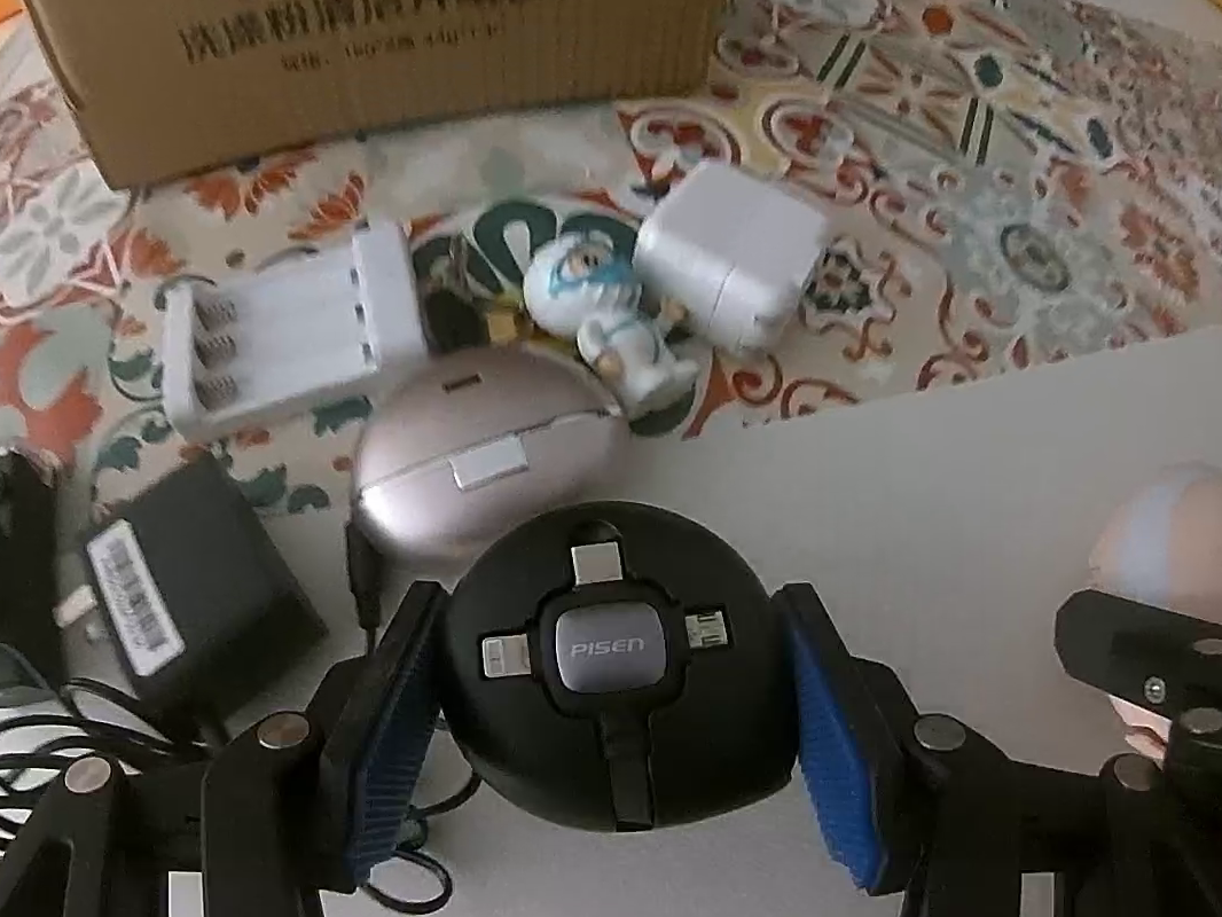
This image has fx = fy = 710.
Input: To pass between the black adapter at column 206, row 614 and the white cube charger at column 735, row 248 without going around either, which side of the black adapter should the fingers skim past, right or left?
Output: right
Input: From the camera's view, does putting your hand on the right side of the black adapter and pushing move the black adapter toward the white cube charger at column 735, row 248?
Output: no
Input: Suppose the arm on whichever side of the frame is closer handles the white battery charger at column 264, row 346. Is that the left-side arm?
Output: yes
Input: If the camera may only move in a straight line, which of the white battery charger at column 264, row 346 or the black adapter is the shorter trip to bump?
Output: the black adapter
